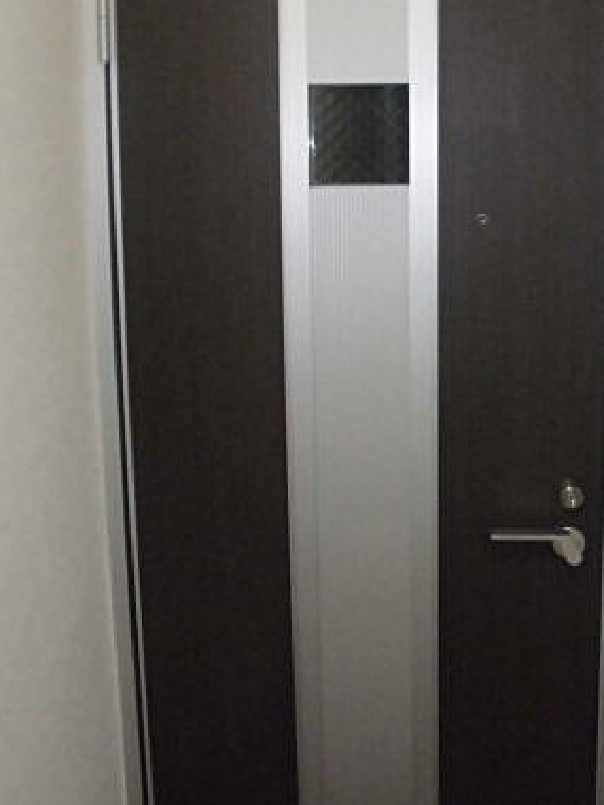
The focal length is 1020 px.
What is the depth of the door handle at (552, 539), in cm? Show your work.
Edges: (491, 530), (585, 558)
Real span ~ 15.7 cm
Span in pixels = sqrt((585 - 491)**2 + (558 - 530)**2) = 98 px
Depth = focal length * real span / span in pixels = 1020 * 15.7 / 98 = 163.4 cm
